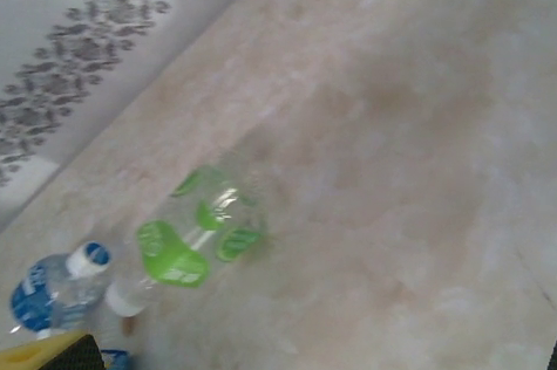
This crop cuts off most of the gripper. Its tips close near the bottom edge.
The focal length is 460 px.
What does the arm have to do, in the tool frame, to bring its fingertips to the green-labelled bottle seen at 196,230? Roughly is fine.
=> 9 centimetres left; 9 centimetres down; 19 centimetres forward
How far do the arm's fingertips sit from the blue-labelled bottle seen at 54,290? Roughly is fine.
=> 40 centimetres
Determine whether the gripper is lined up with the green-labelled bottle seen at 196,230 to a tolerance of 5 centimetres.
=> no
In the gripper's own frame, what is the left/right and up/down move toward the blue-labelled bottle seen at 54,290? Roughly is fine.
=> 24 centimetres left; 19 centimetres down
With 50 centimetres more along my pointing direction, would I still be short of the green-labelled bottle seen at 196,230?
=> no
